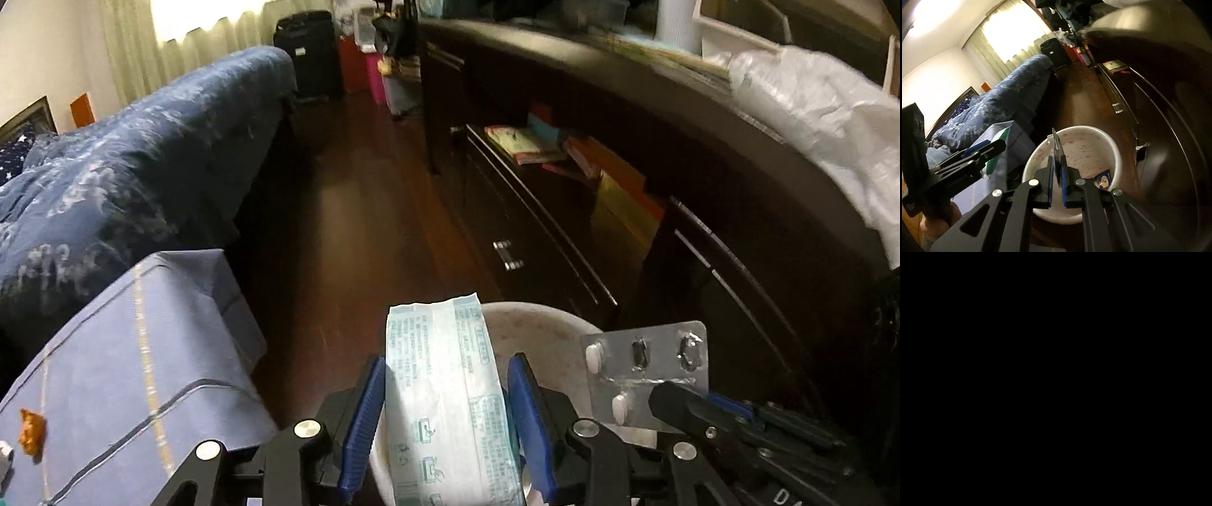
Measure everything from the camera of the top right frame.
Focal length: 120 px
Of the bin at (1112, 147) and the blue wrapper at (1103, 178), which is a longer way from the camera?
The blue wrapper
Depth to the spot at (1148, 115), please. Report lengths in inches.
6.5 inches
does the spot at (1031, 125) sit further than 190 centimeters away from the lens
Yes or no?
No
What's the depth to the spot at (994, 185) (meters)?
0.201 meters
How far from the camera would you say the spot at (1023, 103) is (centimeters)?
95.8 centimeters
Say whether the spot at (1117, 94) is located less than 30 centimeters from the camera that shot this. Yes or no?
No
